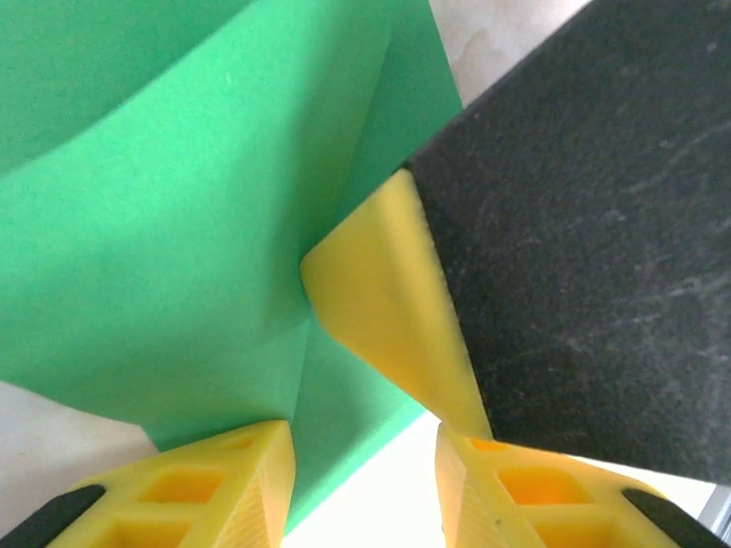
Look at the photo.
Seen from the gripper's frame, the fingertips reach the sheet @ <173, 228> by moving 3.3 centimetres to the left, 4.5 centimetres up and 0.5 centimetres forward.
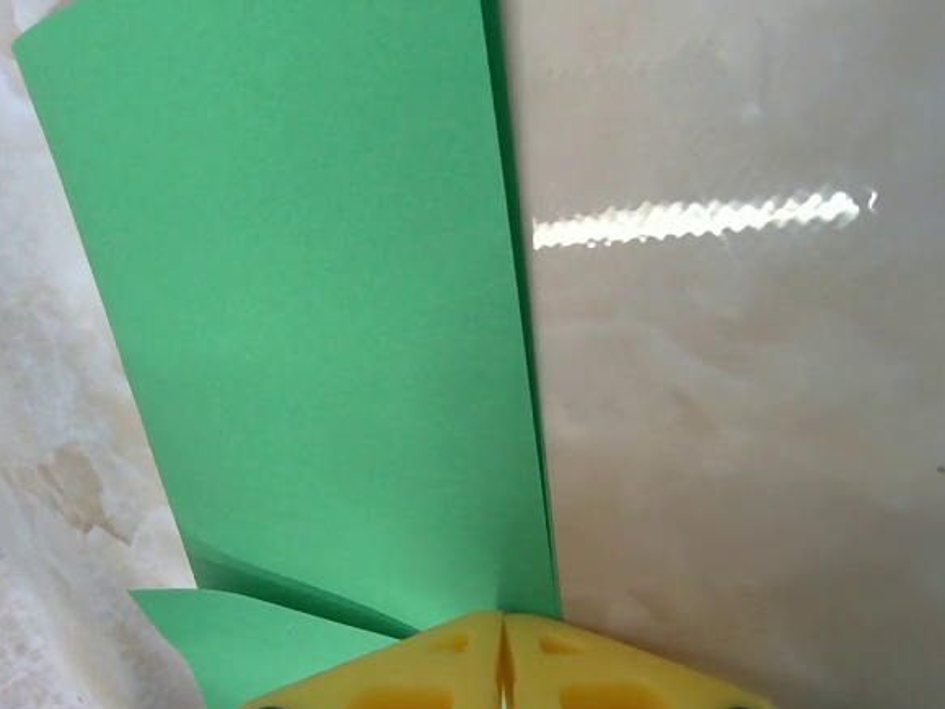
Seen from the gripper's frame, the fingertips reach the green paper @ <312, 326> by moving 2.9 centimetres to the left, 4.1 centimetres up and 2.1 centimetres forward.
